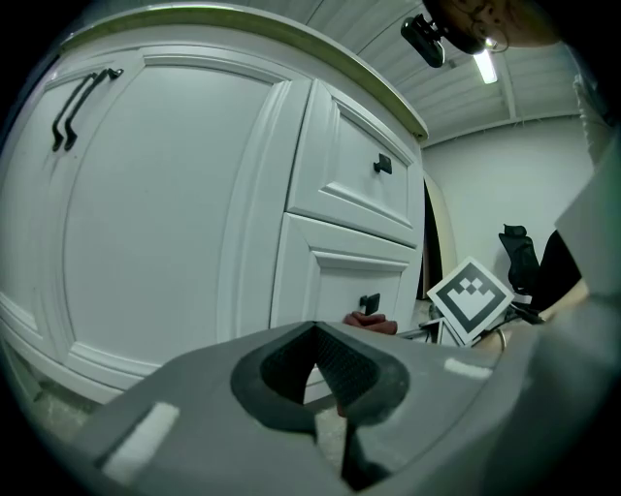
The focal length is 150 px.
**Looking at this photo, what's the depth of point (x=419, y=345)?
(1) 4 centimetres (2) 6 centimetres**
2

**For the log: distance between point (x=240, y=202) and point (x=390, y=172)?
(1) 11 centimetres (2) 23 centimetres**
2

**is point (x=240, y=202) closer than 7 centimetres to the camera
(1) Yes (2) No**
2

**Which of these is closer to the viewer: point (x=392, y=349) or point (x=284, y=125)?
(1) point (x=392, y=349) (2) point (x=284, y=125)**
1

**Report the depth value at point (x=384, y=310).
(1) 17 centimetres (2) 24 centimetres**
2

